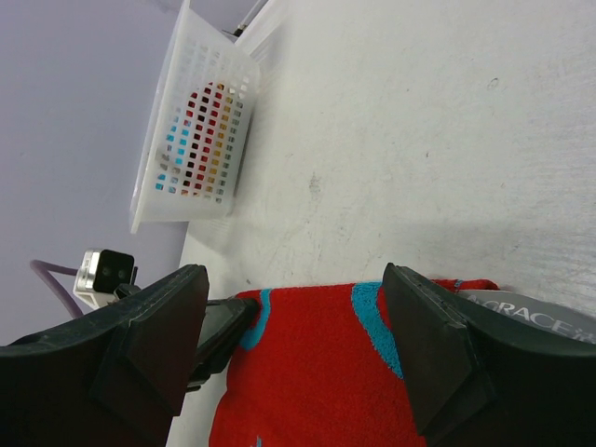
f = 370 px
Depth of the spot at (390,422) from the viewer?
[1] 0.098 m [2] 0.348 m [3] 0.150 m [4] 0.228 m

[3]

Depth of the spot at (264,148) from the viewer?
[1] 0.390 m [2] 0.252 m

[1]

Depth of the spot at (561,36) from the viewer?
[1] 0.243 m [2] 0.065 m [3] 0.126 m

[3]

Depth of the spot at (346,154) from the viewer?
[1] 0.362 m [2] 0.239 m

[2]

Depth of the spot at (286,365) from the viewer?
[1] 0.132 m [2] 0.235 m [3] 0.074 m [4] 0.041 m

[2]

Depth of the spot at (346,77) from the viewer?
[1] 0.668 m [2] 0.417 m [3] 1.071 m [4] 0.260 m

[4]

